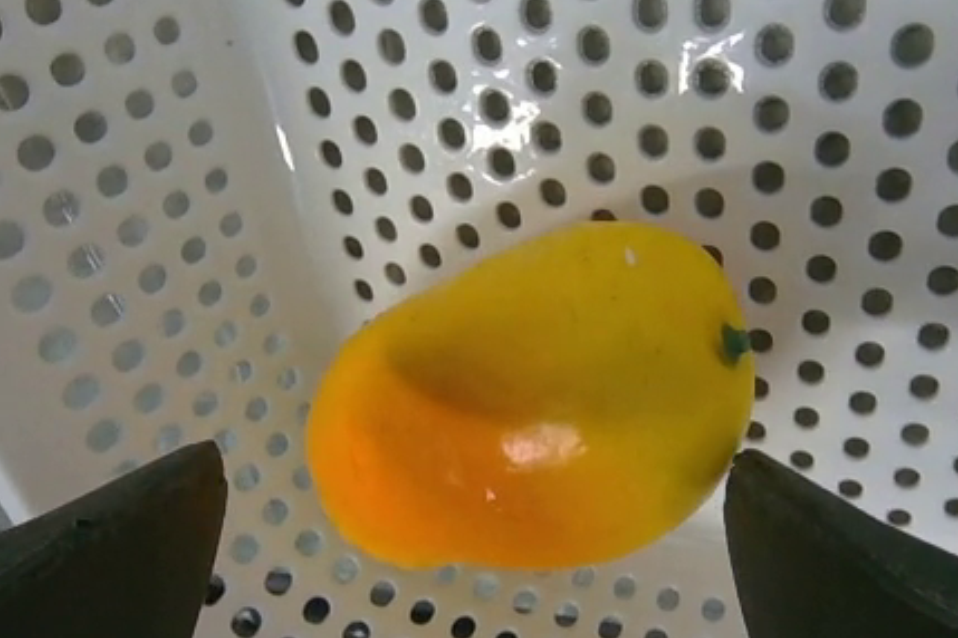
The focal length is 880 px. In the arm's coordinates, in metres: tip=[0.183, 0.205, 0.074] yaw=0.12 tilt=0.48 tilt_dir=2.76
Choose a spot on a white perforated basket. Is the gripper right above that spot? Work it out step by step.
White perforated basket: at (887, 56)
Spot straight below the gripper: (468, 469)
Offset right in the picture ≈ 0.047 m
Offset up in the picture ≈ 0.058 m
Picture right, in the arm's axes = (cos(yaw), sin(yaw)) = (cos(0.12), sin(0.12)) = (0.993, 0.120)
Picture up, in the arm's axes = (-sin(yaw), cos(yaw)) = (-0.120, 0.993)
Move = offset right · picture right + offset up · picture up = 0.047 · (0.993, 0.120) + 0.058 · (-0.120, 0.993) = (0.040, 0.063) m
Goal = tip + move = (0.183, 0.205) + (0.040, 0.063) = (0.223, 0.268) m
Length of the move = √(0.040² + 0.063²) = 0.075 m
Lined up (within 0.02 m)? 0.075 ≥ 0.02, so no
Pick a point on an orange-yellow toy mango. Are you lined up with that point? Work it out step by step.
Orange-yellow toy mango: at (530, 400)
Spot straight below the gripper: (468, 469)
Offset right in the picture ≈ 0.009 m
Offset up in the picture ≈ 0.013 m
Picture right, in the arm's axes = (cos(yaw), sin(yaw)) = (cos(0.12), sin(0.12)) = (0.993, 0.120)
Picture up, in the arm's axes = (-sin(yaw), cos(yaw)) = (-0.120, 0.993)
Move = offset right · picture right + offset up · picture up = 0.009 · (0.993, 0.120) + 0.013 · (-0.120, 0.993) = (0.007, 0.014) m
Goal = tip + move = (0.183, 0.205) + (0.007, 0.014) = (0.190, 0.219) m
Length of the move = √(0.007² + 0.014²) = 0.016 m
Lined up (within 0.02 m)? 0.016 < 0.02, so yes
